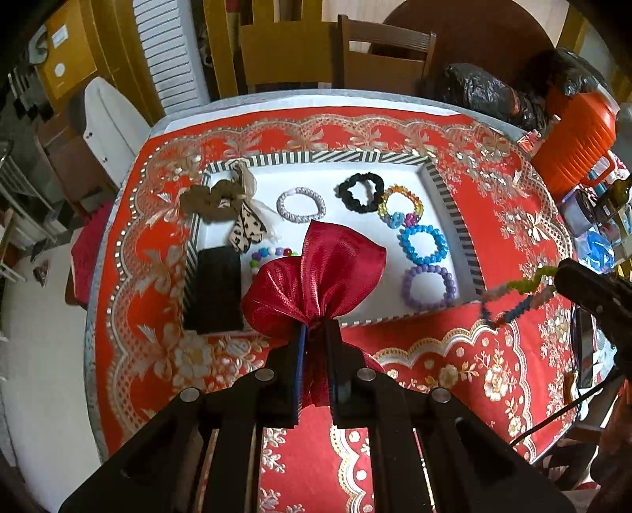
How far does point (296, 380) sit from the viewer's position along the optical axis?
0.08 m

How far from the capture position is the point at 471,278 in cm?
25.5

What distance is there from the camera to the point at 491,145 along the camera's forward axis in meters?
0.40

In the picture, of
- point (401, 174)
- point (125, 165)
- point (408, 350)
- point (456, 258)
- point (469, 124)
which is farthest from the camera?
point (125, 165)

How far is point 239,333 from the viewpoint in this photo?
226 millimetres

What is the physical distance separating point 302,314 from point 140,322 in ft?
0.80

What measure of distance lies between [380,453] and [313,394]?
81 mm

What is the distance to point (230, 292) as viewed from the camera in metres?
0.23

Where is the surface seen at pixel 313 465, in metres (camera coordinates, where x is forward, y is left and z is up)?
(0.185, 0.004, -0.204)

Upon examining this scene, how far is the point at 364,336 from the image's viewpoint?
24.6 centimetres

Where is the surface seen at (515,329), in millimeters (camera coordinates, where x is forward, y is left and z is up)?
(249, -280, -91)

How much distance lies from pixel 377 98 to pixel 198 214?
48.2 cm

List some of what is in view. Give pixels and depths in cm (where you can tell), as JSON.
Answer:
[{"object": "red-clothed counter", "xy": [158, 276], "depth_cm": 26.2}, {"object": "black scrunchie", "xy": [358, 192], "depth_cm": 32.2}, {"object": "red satin bow", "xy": [316, 272], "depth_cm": 12.4}, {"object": "multicoloured bracelet", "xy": [514, 296]}, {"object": "purple bead bracelet", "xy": [429, 286]}, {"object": "blue bead bracelet", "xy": [424, 245]}]

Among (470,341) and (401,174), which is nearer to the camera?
(470,341)

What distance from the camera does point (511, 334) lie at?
0.807 feet

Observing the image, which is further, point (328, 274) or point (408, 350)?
point (408, 350)

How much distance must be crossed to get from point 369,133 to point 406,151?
0.07 meters

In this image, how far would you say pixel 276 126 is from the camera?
15.39 inches
